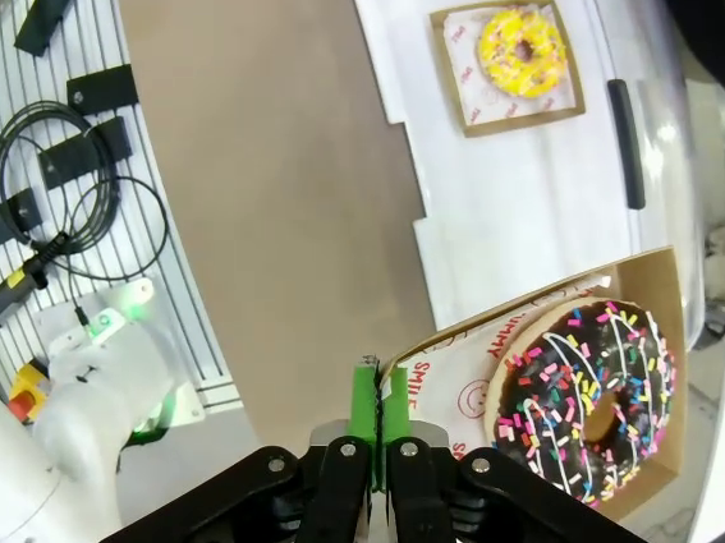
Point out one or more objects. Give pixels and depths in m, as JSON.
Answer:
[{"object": "cardboard tray", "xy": [662, 286], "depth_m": 0.184}, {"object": "sprinkled chocolate donut", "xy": [583, 395], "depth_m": 0.168}]

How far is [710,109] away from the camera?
133.8cm

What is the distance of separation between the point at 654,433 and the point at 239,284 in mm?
415

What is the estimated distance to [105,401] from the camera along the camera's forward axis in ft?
1.54

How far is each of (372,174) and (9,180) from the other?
564 mm

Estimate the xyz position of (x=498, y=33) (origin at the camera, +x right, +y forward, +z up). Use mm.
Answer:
(134, 403, 234)

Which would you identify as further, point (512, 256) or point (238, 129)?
point (512, 256)

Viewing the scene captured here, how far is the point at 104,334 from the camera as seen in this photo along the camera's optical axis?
57.2 centimetres

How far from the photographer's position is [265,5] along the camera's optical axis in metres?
0.41

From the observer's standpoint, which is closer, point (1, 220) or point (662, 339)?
point (662, 339)

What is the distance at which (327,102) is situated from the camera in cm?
44.5

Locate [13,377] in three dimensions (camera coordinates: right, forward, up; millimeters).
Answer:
(-607, 631, -185)

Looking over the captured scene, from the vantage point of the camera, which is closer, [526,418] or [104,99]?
[526,418]

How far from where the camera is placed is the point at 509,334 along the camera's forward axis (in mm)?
175

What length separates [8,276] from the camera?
568 mm

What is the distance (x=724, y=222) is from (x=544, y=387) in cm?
193.1

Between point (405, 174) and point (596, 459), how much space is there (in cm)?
35.4

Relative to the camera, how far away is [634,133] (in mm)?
273
